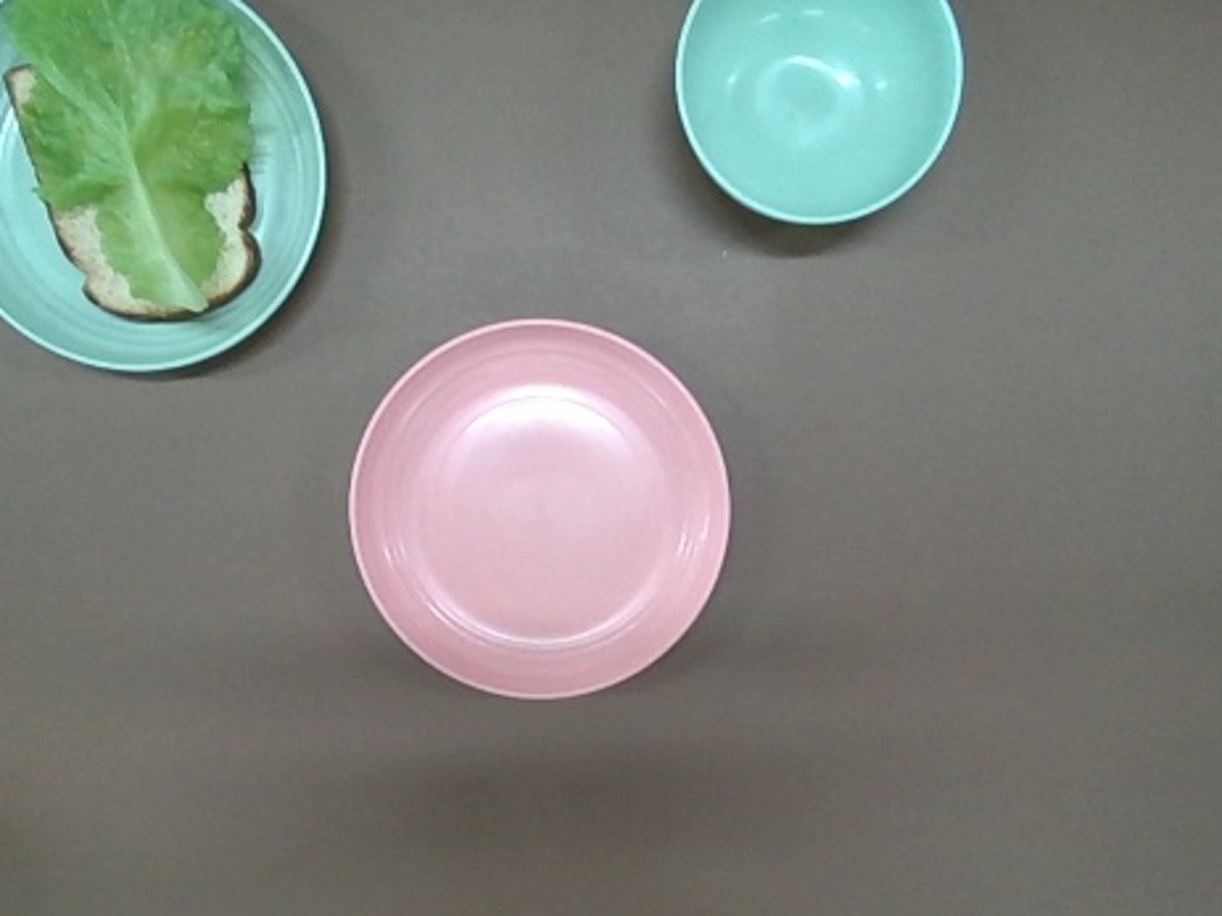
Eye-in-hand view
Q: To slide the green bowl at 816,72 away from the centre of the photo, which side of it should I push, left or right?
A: Left.
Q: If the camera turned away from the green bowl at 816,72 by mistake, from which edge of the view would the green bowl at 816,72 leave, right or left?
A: Right.
